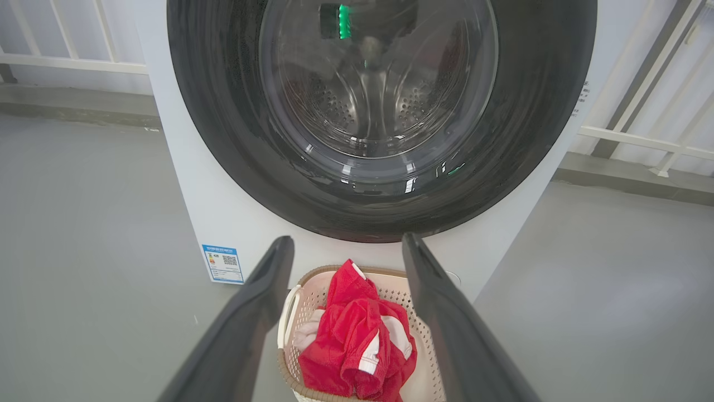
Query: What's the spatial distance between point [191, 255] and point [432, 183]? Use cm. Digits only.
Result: 65.5
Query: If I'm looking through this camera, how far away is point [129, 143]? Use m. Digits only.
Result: 1.124
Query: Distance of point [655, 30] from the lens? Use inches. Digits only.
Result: 45.2
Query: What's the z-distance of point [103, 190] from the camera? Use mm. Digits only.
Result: 886
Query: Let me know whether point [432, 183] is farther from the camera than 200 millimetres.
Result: Yes
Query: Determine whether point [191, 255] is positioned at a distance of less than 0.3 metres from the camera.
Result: No
